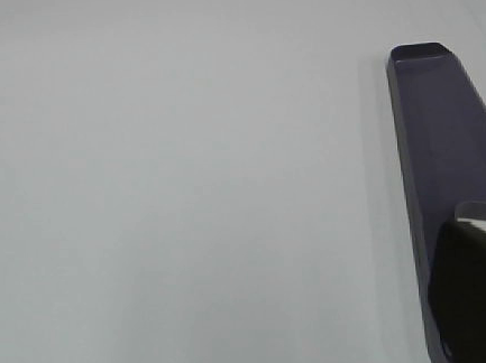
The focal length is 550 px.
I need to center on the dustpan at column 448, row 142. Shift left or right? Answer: Right!
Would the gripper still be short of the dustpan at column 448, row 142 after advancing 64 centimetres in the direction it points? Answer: no
